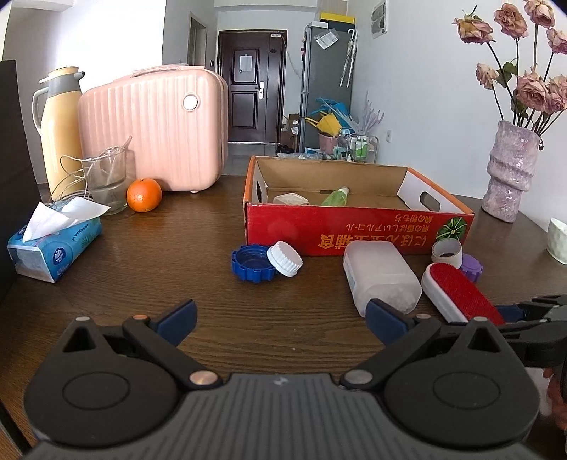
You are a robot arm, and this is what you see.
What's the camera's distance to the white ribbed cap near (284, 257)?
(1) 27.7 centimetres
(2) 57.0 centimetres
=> 1
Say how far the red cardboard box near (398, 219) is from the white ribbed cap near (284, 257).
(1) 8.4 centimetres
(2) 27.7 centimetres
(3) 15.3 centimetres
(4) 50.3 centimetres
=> 3
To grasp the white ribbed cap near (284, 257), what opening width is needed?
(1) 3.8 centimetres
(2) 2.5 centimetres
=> 1
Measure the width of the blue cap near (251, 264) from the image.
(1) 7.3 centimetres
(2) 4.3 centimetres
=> 2
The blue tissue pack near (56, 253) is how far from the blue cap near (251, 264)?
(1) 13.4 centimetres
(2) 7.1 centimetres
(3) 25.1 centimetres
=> 3
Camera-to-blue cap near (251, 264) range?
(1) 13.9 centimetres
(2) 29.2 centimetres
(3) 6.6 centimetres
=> 2
